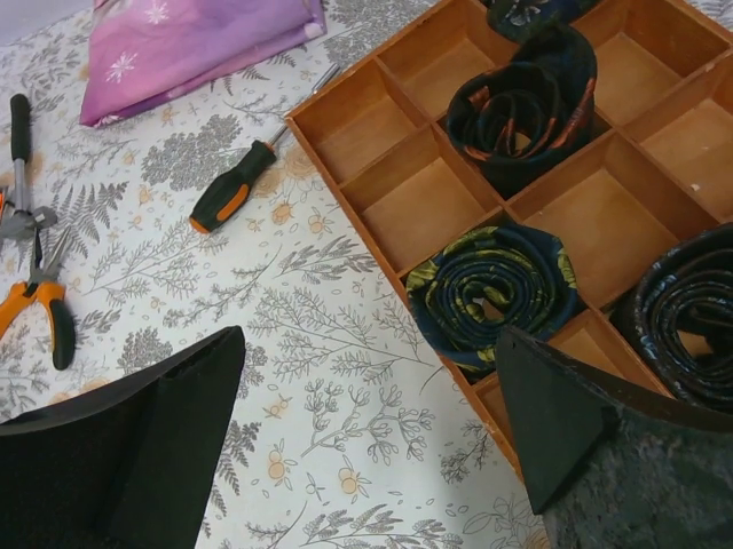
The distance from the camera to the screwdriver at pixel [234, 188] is 15.3 inches.
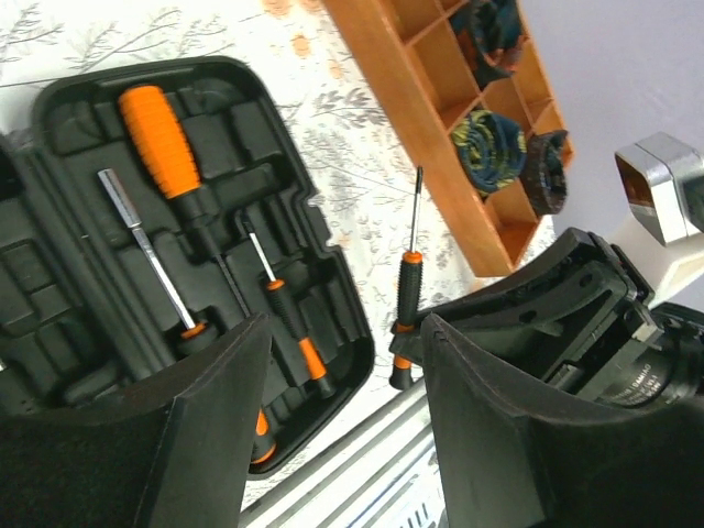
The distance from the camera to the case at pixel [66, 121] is 8.8 inches.
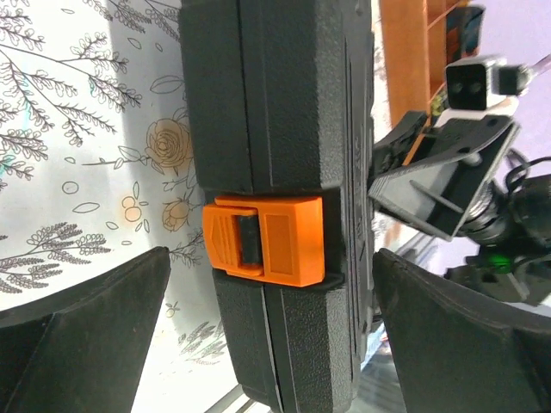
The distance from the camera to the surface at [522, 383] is 2.4 inches.
